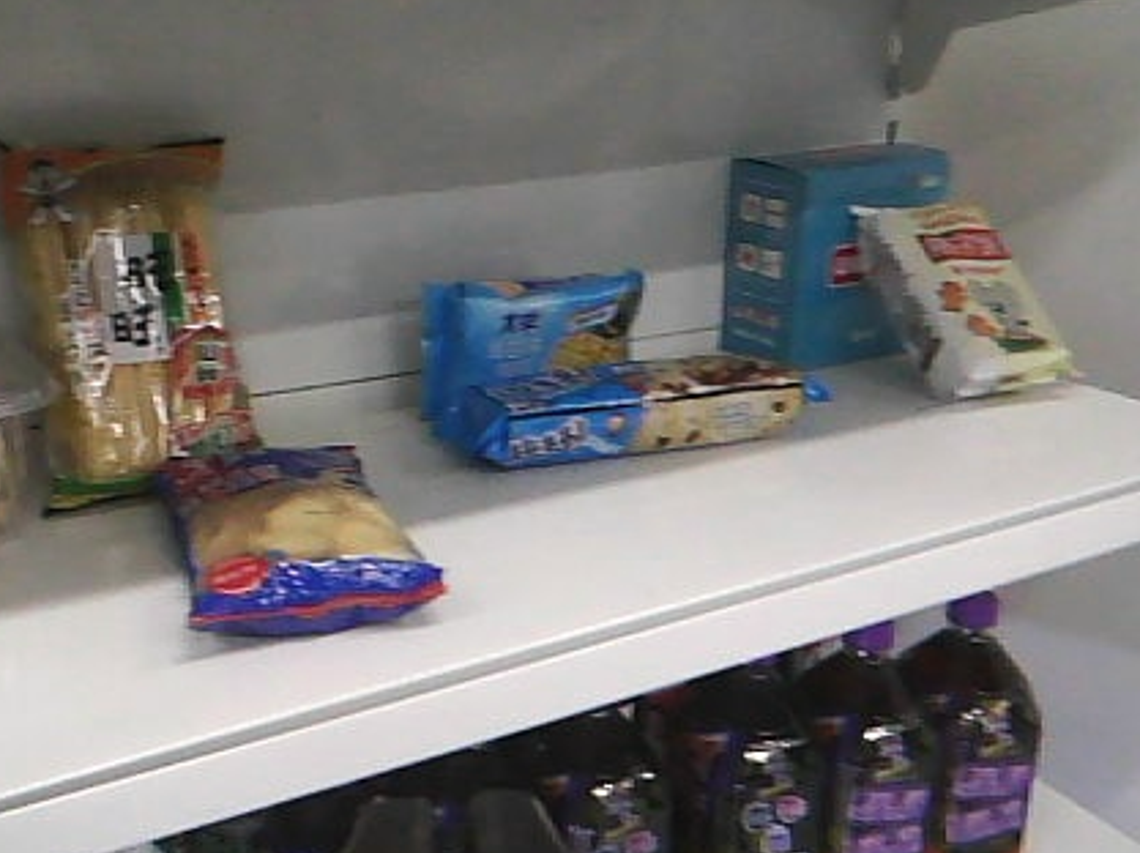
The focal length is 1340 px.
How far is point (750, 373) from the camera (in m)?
0.844
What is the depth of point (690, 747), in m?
0.830
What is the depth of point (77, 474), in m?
0.749
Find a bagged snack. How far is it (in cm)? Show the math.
Position in the image: (293, 550)
Endpoints: (185, 551), (400, 530)
Size in the image = √((400 - 185)² + (551 - 530)²) = 216 px
True size ≈ 10.5 cm
Depth = focal length × true size / size in the image = 1340 × 10.5 / 216 = 65.1 cm
